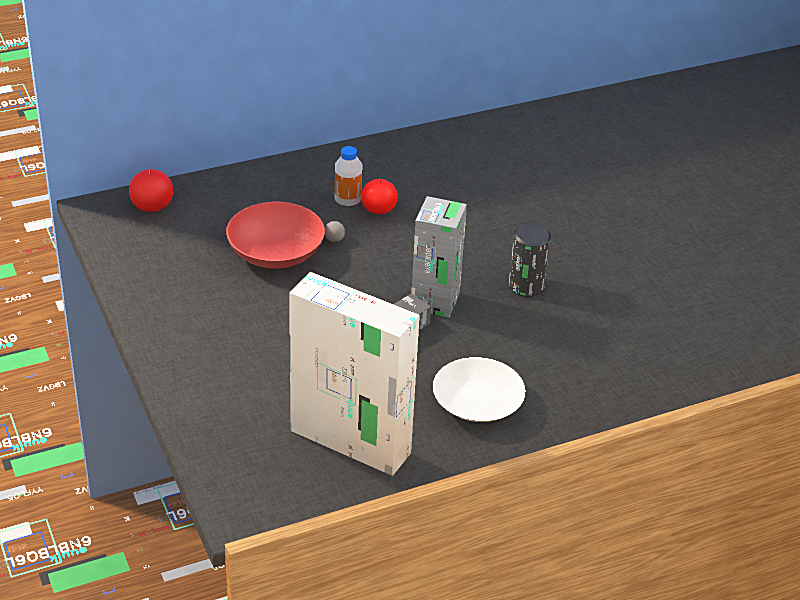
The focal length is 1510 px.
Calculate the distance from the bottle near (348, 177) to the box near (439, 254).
Somewhere around 37 cm.
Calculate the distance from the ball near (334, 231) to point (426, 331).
Somewhere around 30 cm.
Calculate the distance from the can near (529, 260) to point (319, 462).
Somewhere around 56 cm.
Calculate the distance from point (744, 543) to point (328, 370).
Somewhere around 83 cm.
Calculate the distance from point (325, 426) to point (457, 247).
Somewhere around 42 cm.
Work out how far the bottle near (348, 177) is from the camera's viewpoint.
It's about 290 cm away.
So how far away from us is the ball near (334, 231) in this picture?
Around 282 cm.
